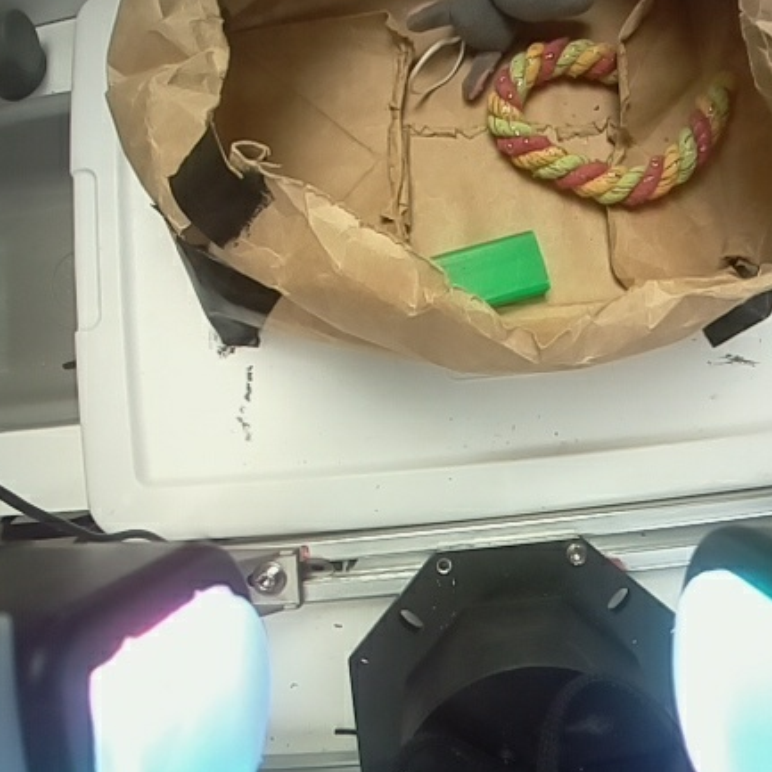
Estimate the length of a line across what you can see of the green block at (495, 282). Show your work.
True size ≈ 3.0 cm
Opposite edges: (485, 243), (501, 305)
Size in pixels = sqrt((501 - 485)^2 + (305 - 243)^2) = 64 px
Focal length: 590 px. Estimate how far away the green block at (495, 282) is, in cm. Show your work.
Depth = focal length * true size / size in pixels = 590 * 3.0 / 64 = 27.7 cm
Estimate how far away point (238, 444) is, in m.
0.287
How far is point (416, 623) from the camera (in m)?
0.267
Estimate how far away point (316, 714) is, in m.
0.279
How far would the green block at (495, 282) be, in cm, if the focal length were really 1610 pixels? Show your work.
Depth = focal length * true size / size in pixels = 1610 * 3.0 / 64 = 75.5 cm
